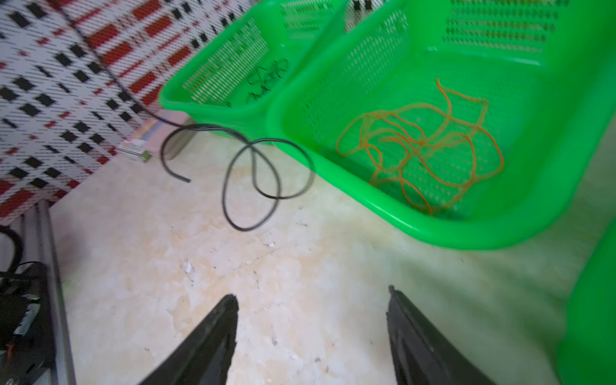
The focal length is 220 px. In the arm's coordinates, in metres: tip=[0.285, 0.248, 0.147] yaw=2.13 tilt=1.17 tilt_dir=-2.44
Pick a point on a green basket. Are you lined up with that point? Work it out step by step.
Green basket: at (525, 54)
Where the gripper would land if it went straight down: (357, 346)
Offset right in the picture ≈ 0.280 m
Offset up in the picture ≈ 0.311 m
Picture right, in the arm's axes = (cos(yaw), sin(yaw)) = (cos(2.13), sin(2.13)) = (-0.531, 0.848)
Picture up, in the arm's axes = (-sin(yaw), cos(yaw)) = (-0.848, -0.531)
Move = offset right × picture right + offset up × picture up = 0.280 × (-0.531, 0.848) + 0.311 × (-0.848, -0.531) = (-0.412, 0.072) m
Target = tip + move = (0.285, 0.248) + (-0.412, 0.072) = (-0.127, 0.320) m
Length of the move = √((-0.412)² + 0.072²) = 0.418 m
Lined up (within 0.02 m)? 0.418 ≥ 0.02, so no
